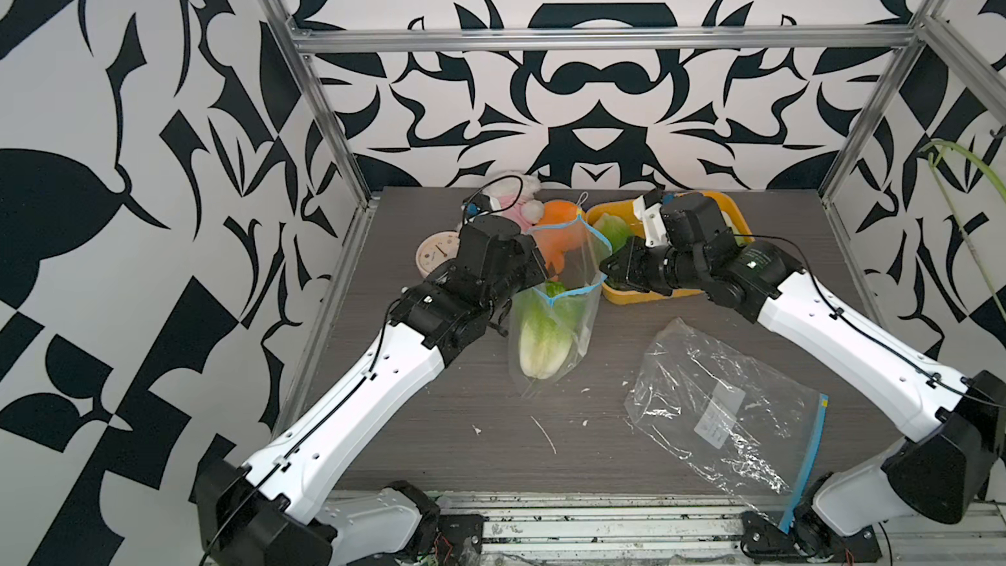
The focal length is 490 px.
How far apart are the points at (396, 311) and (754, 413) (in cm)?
66.8
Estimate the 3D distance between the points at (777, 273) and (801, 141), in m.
0.766
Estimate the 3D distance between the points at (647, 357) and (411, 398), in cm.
50.4
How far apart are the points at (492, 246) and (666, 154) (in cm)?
76.8
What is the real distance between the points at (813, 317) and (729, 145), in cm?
77.3
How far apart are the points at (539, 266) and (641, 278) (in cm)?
13.9
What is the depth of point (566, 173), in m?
1.231
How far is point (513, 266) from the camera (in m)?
0.577
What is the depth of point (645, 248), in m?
0.673
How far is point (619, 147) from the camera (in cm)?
117.6
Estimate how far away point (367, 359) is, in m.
0.472
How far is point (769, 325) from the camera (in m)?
0.525
